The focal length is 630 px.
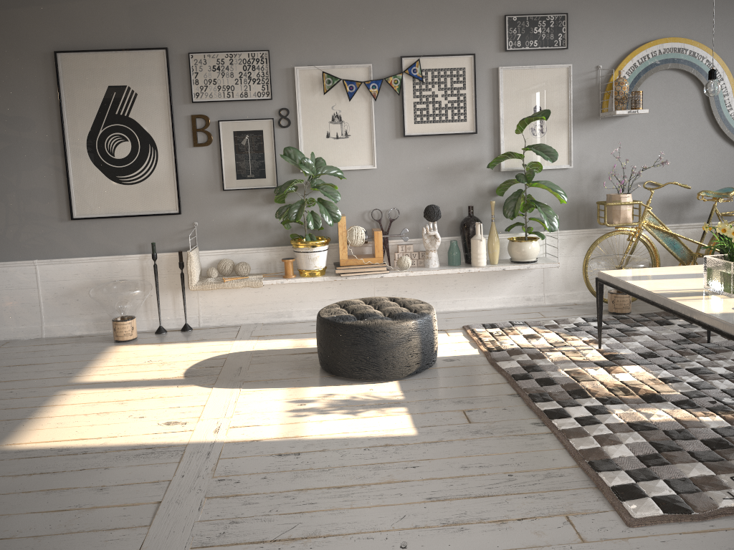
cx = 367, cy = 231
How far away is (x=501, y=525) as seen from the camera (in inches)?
84.3

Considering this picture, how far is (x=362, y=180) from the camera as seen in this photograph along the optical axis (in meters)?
4.92

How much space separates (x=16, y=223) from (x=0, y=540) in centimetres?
311

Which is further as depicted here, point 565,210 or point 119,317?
point 565,210

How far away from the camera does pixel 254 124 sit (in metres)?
4.78

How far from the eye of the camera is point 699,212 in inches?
203

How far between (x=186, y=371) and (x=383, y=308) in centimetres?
127

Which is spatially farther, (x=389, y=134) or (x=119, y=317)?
(x=389, y=134)

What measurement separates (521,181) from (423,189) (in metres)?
0.77

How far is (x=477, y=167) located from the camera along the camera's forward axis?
498 cm

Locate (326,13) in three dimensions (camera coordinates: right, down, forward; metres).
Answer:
(-0.30, -1.63, 4.75)

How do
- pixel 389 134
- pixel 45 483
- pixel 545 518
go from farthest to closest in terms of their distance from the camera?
pixel 389 134 → pixel 45 483 → pixel 545 518

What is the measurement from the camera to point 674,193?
5.13m

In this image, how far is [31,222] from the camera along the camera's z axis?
4760mm

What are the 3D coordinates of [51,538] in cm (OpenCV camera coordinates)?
(-109, 106, 218)

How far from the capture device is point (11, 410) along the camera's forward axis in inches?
133

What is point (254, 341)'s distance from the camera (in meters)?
4.45

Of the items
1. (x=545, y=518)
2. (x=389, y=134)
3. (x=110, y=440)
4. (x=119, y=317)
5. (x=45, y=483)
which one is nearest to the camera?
(x=545, y=518)

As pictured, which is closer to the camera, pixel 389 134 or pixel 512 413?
pixel 512 413

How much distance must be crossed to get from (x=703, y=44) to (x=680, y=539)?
164 inches

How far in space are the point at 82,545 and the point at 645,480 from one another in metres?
2.00

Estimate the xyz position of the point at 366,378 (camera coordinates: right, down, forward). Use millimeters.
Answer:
(-2, 816, 3524)

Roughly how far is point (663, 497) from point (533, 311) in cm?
274
